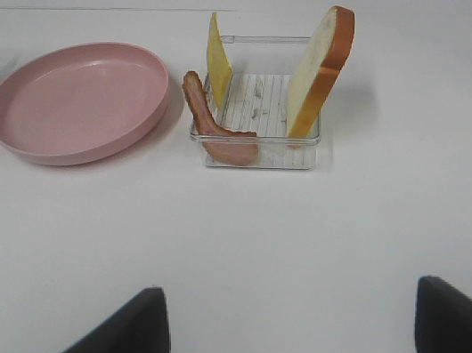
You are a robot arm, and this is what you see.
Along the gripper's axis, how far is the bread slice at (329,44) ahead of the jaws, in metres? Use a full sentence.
For the fingertips to be even with the bread slice at (329,44), the arm must advance 0.335 m.
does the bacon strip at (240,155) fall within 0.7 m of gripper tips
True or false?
True
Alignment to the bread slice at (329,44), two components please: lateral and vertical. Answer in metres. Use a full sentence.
Getting the TCP in line with the bread slice at (329,44) takes 0.049 m right and 0.057 m up.
